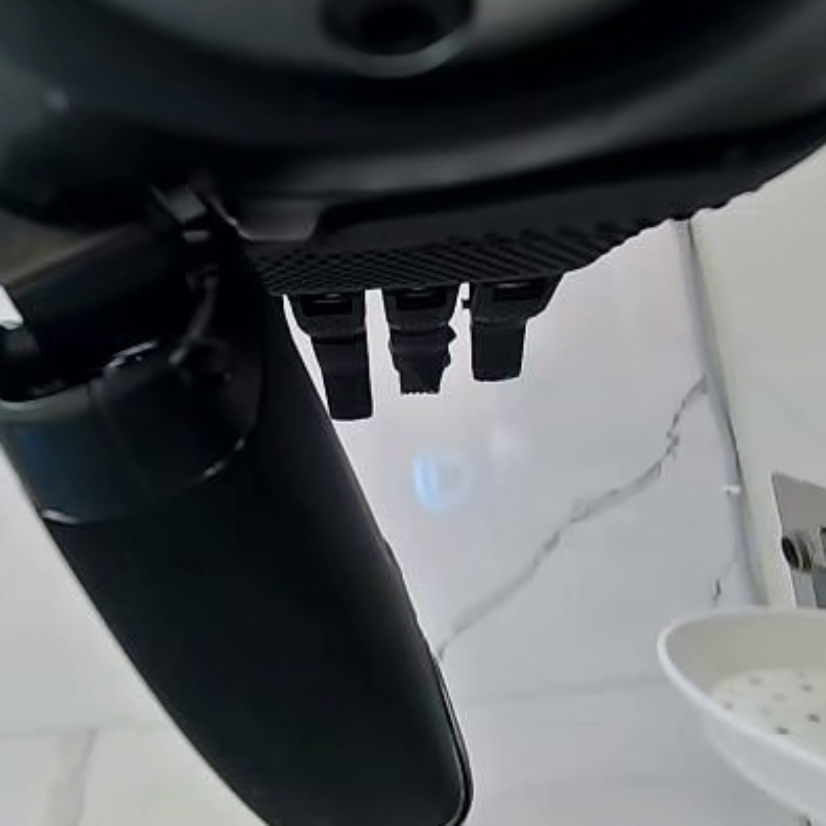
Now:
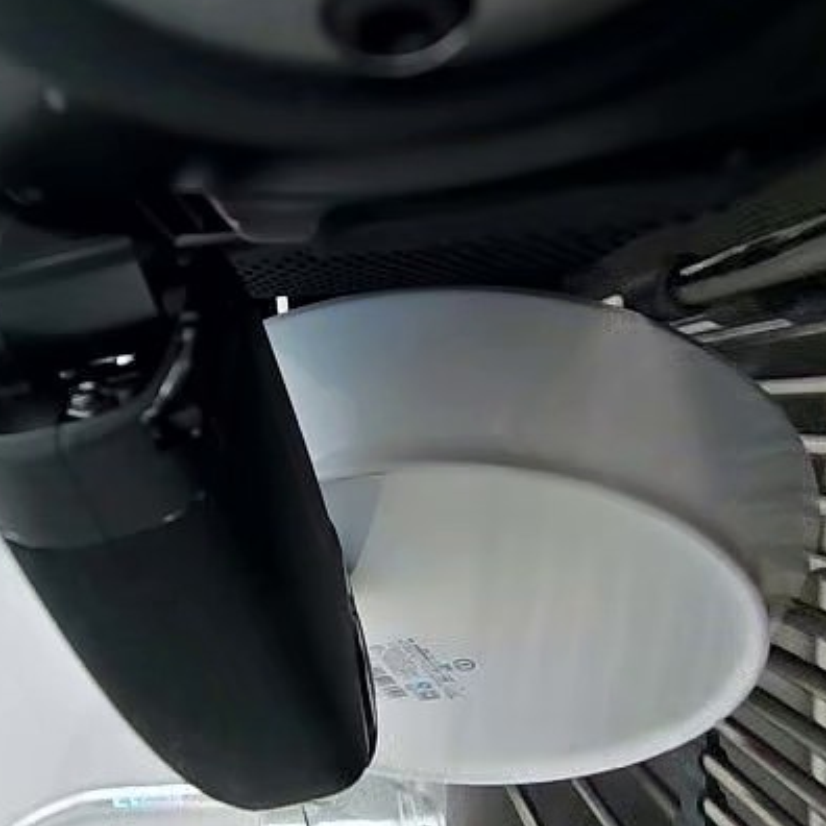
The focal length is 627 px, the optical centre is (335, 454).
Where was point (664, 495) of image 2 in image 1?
out of view
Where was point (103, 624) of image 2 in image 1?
on the gripper
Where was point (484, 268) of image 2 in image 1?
on the gripper
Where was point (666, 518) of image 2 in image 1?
out of view
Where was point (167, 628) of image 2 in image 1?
on the gripper
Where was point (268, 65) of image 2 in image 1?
on the gripper
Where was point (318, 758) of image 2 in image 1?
on the gripper
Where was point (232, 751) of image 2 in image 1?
on the gripper
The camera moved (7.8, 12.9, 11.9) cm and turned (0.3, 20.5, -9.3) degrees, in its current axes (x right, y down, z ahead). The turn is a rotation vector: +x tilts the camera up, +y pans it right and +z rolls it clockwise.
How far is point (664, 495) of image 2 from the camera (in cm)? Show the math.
Match in image 1: out of view, so can't triangulate
Estimated depth ≈ 9.7 cm
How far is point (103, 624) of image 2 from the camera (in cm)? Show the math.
Match in image 1: it moves with the camera, so can't triangulate
Estimated depth ≈ 6.5 cm
